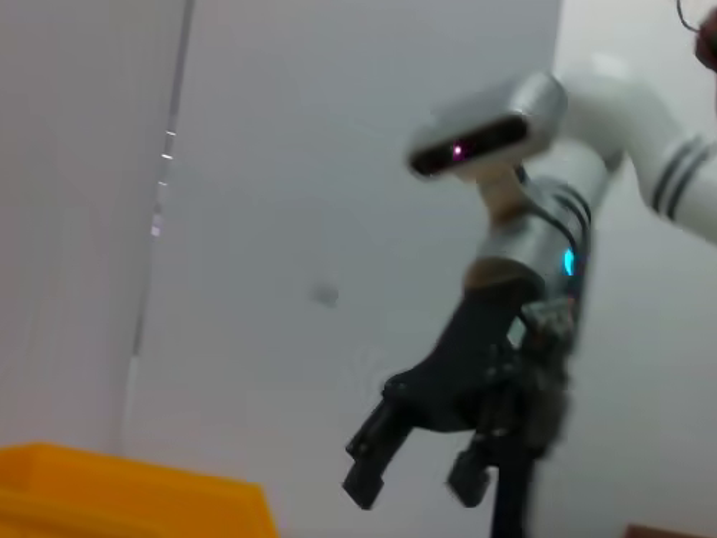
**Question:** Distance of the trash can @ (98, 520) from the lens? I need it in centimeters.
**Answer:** The trash can @ (98, 520) sits about 48.7 cm away.

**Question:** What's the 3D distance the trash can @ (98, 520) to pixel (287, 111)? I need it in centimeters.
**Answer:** About 56.1 cm.

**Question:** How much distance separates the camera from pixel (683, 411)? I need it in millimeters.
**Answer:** Its depth is about 2565 mm.

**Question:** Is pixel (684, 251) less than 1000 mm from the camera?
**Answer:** no

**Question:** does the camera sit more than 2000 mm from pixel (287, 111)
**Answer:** no

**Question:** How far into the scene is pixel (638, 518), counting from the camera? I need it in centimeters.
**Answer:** It's 256.0 cm away.

